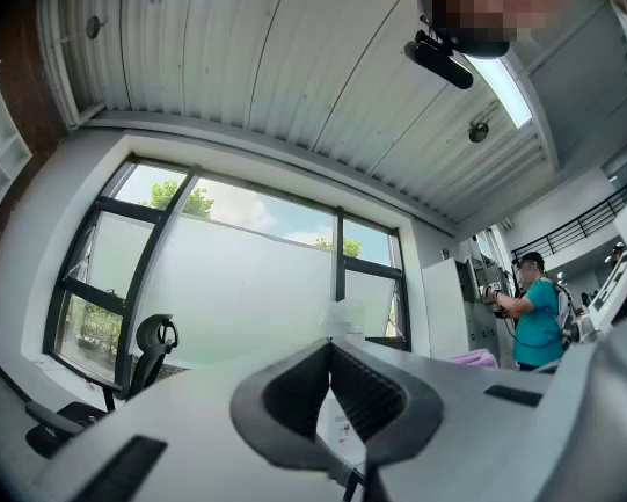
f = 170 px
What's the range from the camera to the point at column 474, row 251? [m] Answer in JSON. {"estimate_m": 2.60}
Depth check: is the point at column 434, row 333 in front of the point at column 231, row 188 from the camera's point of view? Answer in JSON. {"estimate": true}
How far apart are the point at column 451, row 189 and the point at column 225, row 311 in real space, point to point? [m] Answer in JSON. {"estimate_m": 2.85}
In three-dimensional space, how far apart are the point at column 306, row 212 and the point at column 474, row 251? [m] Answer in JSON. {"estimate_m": 3.31}
